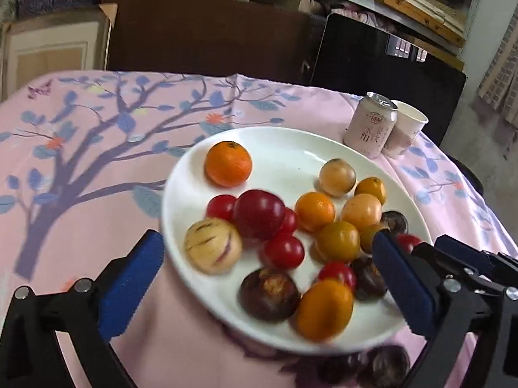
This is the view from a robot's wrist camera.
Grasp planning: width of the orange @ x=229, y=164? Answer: 4.5 centimeters
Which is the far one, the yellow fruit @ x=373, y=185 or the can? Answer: The can
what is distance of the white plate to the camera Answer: 30.7 centimeters
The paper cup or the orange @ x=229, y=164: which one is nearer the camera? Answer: The orange
